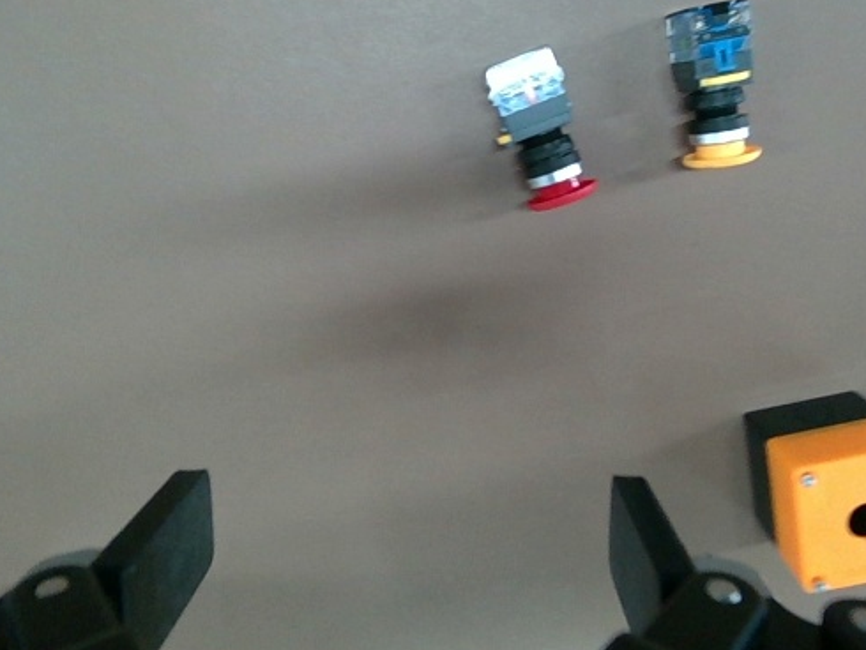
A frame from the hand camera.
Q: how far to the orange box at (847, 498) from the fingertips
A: Around 29.5 cm to the orange box at (847, 498).
